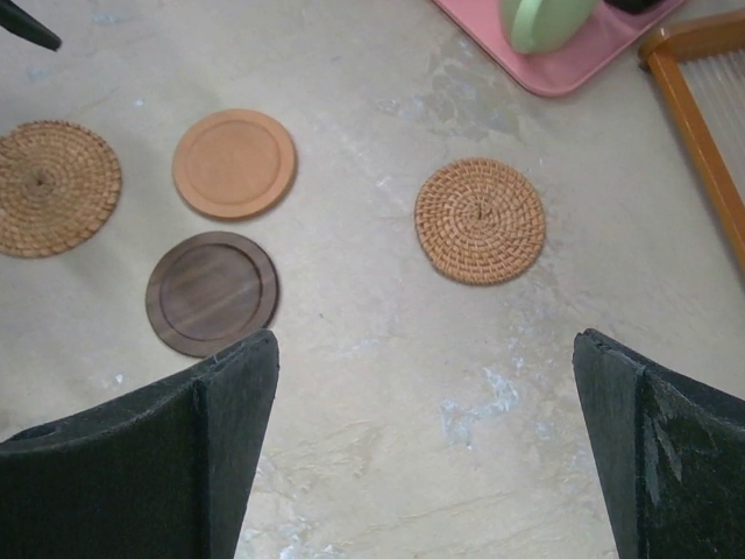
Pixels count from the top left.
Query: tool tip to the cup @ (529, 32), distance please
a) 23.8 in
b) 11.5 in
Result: b
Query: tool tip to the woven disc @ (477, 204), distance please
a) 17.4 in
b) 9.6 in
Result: b
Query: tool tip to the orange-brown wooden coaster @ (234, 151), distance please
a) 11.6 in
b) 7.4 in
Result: a
